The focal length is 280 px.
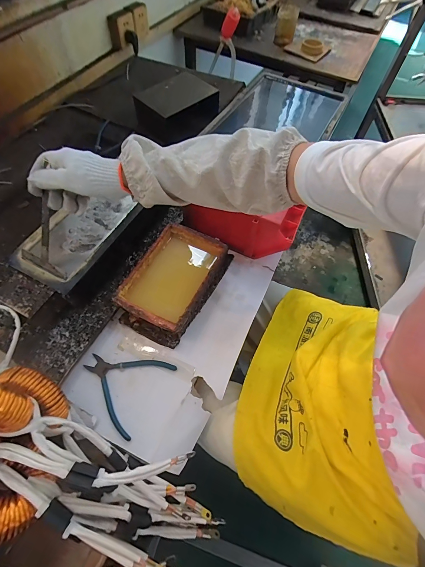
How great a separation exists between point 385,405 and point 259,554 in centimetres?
80.6

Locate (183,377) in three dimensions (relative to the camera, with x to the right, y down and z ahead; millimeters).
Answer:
(-50, 160, 475)

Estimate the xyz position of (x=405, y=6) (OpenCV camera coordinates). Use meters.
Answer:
(0.755, -1.087, 1.095)

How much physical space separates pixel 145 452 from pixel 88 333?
22.2cm

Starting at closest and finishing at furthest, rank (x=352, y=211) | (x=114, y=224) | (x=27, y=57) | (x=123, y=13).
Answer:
(x=352, y=211) < (x=114, y=224) < (x=27, y=57) < (x=123, y=13)

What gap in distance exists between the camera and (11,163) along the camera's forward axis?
30.06 inches

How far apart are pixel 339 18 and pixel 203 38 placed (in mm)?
857

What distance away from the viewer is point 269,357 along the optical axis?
1.836 ft

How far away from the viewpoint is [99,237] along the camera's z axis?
51.8cm

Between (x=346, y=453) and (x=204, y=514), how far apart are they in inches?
9.02

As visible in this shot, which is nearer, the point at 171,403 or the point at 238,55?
the point at 171,403

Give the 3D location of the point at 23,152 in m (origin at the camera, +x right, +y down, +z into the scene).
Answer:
(-0.528, -0.366, 0.782)

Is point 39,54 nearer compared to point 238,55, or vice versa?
point 39,54

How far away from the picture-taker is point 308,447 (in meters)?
0.415

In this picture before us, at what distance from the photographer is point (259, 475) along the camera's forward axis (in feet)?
1.432

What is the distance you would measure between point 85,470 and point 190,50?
5.755 ft

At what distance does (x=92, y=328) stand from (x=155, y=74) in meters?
1.034

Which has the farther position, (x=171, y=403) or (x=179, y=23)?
(x=179, y=23)

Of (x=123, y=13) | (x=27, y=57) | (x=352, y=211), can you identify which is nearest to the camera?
(x=352, y=211)

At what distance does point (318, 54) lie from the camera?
4.134ft

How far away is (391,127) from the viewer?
1556 mm

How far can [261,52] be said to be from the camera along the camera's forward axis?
1.306 meters

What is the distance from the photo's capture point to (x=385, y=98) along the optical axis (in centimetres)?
148.6
